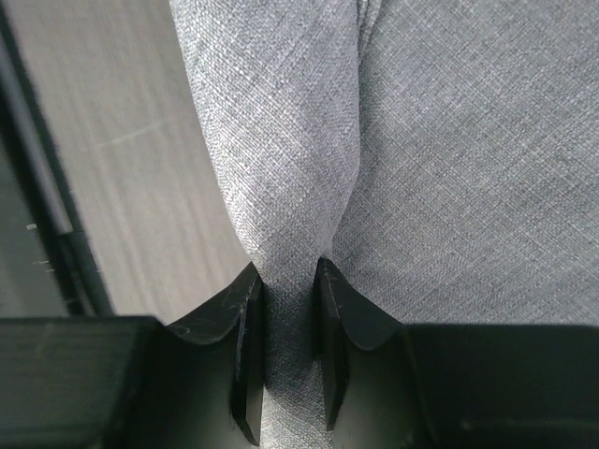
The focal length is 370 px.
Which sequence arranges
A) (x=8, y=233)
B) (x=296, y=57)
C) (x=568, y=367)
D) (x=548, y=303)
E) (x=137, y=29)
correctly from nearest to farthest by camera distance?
(x=568, y=367)
(x=296, y=57)
(x=548, y=303)
(x=137, y=29)
(x=8, y=233)

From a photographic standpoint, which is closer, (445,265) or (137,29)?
(445,265)

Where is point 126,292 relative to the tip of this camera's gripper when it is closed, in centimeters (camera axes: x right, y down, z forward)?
(-9.3, 2.0, 5.2)

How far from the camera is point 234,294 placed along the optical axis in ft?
0.333

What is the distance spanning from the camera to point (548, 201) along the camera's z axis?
11.7 cm

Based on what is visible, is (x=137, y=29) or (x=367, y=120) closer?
(x=367, y=120)

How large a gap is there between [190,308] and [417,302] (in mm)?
113

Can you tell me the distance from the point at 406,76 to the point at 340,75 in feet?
0.081

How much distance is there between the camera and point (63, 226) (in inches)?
8.73

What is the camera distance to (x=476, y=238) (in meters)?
0.127

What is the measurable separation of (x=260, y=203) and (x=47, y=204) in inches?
6.99

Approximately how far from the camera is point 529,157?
0.116 metres

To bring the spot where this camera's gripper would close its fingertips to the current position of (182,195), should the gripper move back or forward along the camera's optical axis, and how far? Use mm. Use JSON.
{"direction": "forward", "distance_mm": 20}

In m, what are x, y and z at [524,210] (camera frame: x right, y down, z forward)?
(0.074, -0.005, 0.120)

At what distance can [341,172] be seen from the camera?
4.71 inches

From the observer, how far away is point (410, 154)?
0.126 m

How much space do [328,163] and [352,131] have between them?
14 millimetres

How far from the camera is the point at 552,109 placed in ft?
0.362

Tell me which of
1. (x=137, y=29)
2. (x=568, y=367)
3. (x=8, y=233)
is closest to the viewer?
(x=568, y=367)

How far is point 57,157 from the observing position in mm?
196

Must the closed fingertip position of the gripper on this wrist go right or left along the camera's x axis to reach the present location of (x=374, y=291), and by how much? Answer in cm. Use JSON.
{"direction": "right", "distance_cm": 3.2}

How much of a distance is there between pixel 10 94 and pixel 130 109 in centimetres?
8.6

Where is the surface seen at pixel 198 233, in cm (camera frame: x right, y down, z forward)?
(-4.8, 0.4, 17.2)

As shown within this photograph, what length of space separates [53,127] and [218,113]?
132 mm

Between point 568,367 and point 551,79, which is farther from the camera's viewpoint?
point 551,79

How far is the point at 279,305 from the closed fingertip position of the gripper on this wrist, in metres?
0.033

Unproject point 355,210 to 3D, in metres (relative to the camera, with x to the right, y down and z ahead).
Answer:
(0.020, -0.005, 0.139)
